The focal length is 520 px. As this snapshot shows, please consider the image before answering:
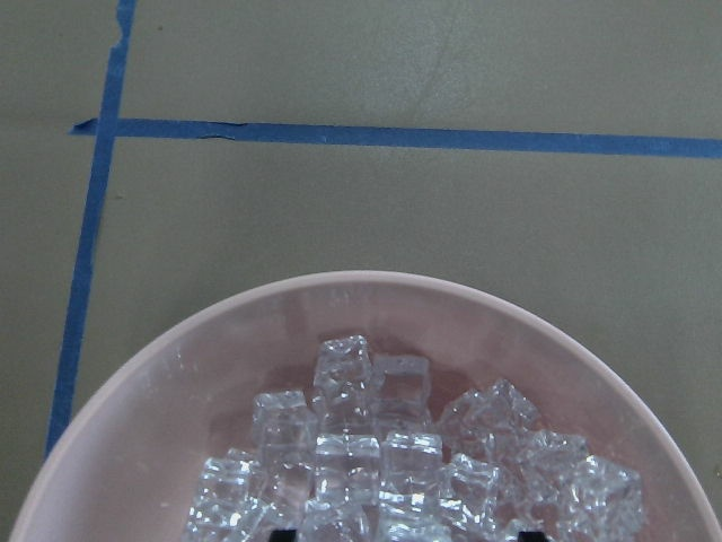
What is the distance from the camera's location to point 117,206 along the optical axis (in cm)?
26.6

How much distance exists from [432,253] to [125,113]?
0.177 m

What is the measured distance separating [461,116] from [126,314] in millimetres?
196

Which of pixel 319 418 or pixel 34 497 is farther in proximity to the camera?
pixel 319 418

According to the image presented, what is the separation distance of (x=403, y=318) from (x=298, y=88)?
0.156 m

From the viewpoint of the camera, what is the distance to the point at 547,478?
0.598 ft

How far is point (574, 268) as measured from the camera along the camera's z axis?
25.4cm

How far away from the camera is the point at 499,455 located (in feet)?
0.643

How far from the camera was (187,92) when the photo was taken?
0.276m

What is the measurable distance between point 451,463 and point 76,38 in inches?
11.37

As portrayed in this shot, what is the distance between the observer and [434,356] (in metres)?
0.201

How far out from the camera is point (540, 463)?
18.5 centimetres

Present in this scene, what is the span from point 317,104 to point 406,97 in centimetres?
4.7

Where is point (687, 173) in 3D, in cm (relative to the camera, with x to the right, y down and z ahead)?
(16.3, -4.8, 26.1)

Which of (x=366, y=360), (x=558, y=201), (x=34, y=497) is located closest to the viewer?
(x=34, y=497)

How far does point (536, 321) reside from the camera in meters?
0.154

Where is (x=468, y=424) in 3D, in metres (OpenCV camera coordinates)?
(0.041, 0.059, 0.200)

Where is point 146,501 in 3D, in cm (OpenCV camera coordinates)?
(-7.8, 8.4, 18.9)

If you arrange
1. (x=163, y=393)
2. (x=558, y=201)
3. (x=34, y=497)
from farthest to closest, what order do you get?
1. (x=558, y=201)
2. (x=163, y=393)
3. (x=34, y=497)

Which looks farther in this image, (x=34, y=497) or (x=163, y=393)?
(x=163, y=393)

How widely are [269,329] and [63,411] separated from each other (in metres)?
0.144

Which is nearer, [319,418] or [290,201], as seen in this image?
[319,418]

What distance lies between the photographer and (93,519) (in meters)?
0.166
